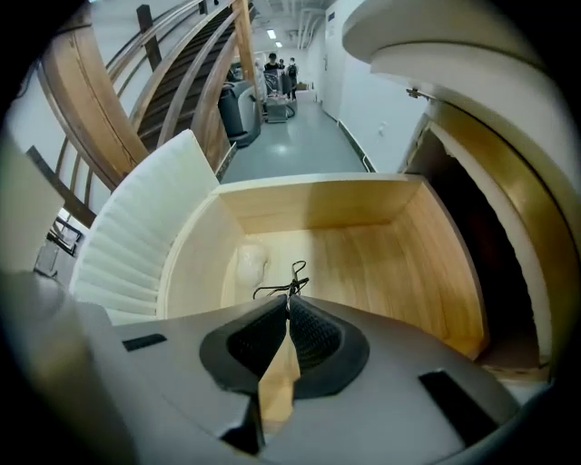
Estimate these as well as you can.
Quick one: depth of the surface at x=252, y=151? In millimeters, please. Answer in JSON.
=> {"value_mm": 1408}
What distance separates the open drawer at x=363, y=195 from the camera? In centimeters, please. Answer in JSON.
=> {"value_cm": 17.7}
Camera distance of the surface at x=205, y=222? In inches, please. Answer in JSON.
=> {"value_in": 6.0}
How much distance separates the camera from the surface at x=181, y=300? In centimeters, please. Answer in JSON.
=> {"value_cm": 11.2}
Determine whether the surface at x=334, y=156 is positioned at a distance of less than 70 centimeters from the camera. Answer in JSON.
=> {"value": false}
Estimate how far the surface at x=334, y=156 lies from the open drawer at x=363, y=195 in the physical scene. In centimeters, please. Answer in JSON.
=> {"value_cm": 136.8}
